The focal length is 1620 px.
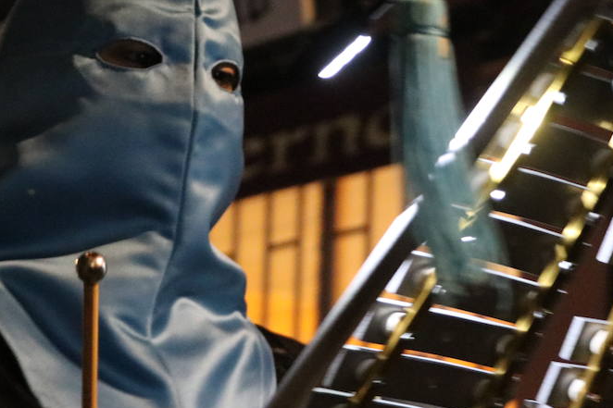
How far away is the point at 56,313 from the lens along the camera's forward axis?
150 centimetres

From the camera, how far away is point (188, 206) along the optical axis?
1.62m

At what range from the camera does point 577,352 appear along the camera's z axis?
120cm

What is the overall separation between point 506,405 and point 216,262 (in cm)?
53

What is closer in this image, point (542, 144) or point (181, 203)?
point (542, 144)

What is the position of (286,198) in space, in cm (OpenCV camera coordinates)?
(-7, -2, 550)

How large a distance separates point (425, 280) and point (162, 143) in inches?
20.7

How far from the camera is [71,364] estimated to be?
4.93ft

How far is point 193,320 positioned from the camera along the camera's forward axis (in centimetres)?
161

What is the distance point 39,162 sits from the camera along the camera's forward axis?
154cm

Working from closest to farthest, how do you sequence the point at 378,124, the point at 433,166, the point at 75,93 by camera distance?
1. the point at 433,166
2. the point at 75,93
3. the point at 378,124

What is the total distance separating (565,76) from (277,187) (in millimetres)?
4286

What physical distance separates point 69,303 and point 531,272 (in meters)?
0.51

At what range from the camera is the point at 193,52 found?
1.63 m

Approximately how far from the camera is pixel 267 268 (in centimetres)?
555

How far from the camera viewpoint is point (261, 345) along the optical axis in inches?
66.6

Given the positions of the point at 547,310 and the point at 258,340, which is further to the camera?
the point at 258,340

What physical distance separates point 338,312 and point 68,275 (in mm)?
474

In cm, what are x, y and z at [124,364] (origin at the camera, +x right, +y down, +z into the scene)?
(-17, 15, 150)

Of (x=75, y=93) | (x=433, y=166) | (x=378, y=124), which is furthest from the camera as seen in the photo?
(x=378, y=124)

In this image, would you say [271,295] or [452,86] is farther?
[271,295]

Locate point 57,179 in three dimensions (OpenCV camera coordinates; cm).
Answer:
(-24, -2, 154)

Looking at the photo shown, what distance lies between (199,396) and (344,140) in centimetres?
375
